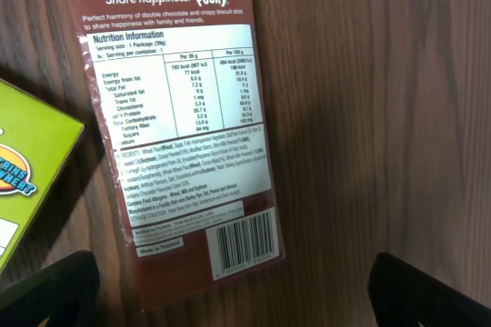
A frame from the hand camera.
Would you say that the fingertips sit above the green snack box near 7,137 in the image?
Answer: no
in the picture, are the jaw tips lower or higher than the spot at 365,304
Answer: higher
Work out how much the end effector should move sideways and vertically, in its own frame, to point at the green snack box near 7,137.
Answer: left 0.081 meters and up 0.034 meters
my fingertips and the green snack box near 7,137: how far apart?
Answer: 0.092 meters
